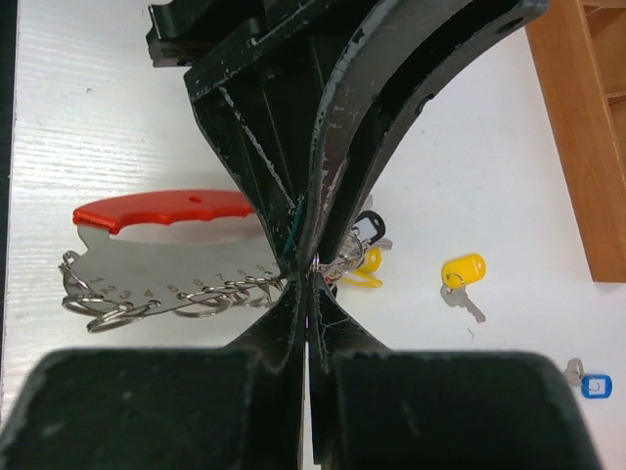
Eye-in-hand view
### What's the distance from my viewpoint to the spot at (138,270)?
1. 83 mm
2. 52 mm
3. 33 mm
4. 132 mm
4

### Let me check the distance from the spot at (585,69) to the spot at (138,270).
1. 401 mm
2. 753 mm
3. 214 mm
1

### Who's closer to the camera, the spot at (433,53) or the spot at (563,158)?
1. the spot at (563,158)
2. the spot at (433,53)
2

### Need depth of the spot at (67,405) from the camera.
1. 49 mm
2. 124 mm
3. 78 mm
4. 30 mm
4

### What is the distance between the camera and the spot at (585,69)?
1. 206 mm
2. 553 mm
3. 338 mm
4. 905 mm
3

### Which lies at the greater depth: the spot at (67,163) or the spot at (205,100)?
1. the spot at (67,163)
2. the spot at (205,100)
1

